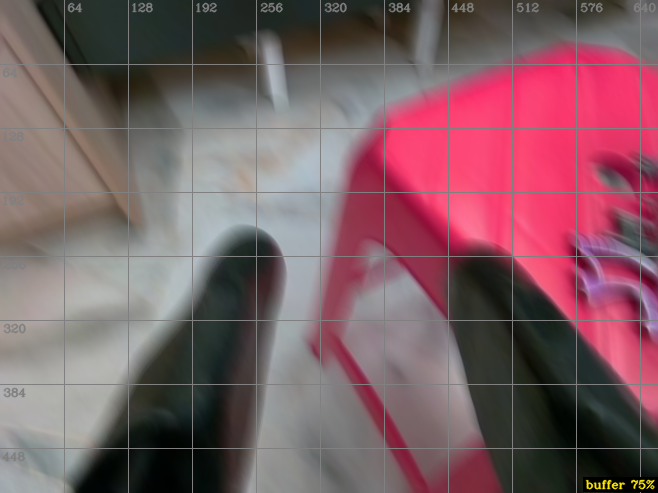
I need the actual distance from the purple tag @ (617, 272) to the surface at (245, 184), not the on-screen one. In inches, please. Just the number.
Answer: 29.4
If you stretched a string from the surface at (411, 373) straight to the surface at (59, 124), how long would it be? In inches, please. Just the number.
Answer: 25.0
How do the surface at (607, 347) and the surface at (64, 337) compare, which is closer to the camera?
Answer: surface at (607, 347)
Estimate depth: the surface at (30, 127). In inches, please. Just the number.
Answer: 22.5
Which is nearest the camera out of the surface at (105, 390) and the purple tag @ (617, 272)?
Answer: purple tag @ (617, 272)
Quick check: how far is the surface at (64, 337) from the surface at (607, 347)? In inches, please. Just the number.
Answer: 30.0
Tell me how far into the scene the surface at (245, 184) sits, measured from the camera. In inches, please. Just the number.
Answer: 34.4
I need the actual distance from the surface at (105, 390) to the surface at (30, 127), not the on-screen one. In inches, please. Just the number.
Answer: 15.7
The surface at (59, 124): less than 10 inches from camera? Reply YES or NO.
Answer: NO
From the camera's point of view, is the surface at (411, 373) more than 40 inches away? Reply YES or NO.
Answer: NO
